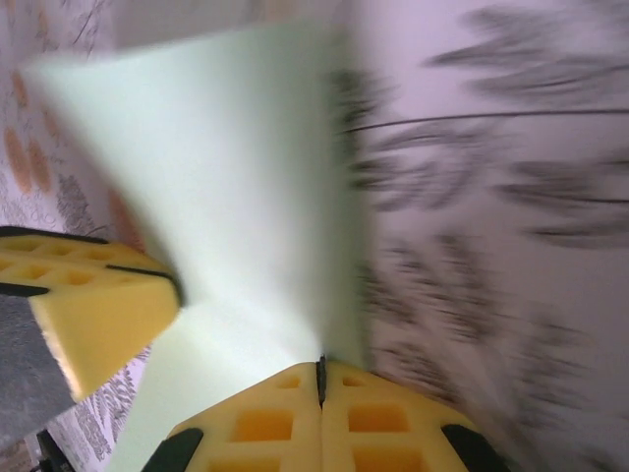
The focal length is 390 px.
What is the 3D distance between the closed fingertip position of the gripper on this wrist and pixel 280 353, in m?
0.017

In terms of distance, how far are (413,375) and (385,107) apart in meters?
0.053

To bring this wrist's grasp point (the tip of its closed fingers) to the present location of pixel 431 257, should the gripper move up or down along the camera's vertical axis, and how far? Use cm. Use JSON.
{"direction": "up", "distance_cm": 3.2}

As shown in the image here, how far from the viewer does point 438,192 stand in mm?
65

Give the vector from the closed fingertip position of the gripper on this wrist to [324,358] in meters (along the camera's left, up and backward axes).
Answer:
(-0.001, 0.007, 0.003)

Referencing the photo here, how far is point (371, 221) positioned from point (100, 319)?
0.087 metres

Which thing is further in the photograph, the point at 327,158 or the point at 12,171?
the point at 12,171

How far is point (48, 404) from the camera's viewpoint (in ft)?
0.364

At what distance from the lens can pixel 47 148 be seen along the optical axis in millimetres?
189

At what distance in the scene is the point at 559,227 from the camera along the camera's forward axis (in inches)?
2.14

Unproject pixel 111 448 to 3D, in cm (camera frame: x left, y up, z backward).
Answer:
(14.4, -14.9, -26.5)

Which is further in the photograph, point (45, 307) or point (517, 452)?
point (45, 307)

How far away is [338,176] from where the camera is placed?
0.254 ft

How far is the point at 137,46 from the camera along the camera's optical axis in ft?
0.371

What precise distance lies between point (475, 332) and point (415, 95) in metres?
0.042

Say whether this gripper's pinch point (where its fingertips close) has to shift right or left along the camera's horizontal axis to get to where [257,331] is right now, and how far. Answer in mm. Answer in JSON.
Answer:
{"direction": "left", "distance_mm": 18}

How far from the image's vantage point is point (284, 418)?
0.070 metres

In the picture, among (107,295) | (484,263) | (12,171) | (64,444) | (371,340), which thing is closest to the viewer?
(484,263)

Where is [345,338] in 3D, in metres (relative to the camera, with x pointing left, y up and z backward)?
(-0.006, -0.024, -0.088)

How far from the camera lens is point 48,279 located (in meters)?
0.113

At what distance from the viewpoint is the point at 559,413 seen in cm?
6.1

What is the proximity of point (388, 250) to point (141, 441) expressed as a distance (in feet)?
0.696

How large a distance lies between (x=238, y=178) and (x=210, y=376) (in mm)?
77

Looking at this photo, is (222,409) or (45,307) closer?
(222,409)

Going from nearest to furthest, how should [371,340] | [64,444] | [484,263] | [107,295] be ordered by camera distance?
[484,263] < [371,340] < [107,295] < [64,444]

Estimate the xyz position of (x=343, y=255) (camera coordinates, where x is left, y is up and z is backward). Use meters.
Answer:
(-0.006, -0.004, -0.082)

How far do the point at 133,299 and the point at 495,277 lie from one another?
10.5 cm
